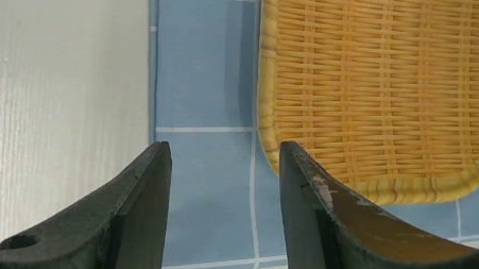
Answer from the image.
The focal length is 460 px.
Is there more horizontal room between the woven tray @ <383, 87> and the left edge of the photo than between it and the right edge? Answer: Yes.
Of the two sideways gaps around the woven tray @ <383, 87>, is the gap to the left border the larger one? Answer: Yes.
